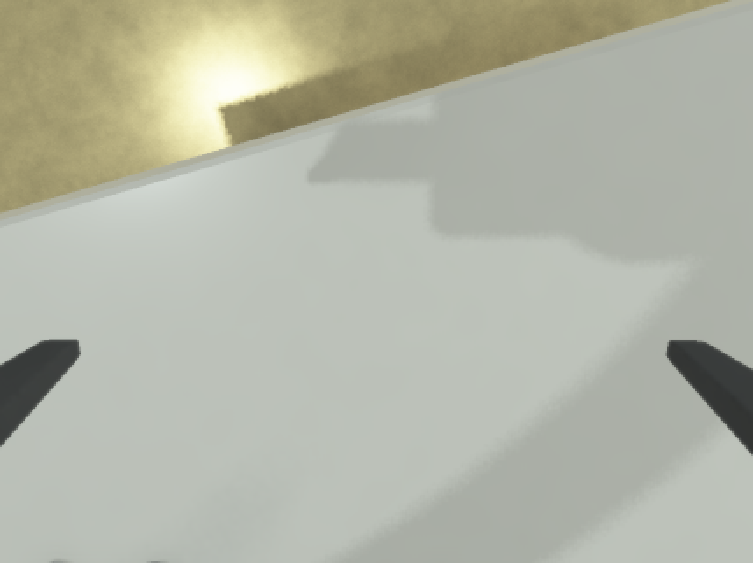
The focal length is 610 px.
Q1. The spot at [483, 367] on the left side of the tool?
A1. no

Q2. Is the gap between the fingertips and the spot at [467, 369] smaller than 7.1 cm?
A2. no

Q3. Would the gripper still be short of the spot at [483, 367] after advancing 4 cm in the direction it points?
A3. yes

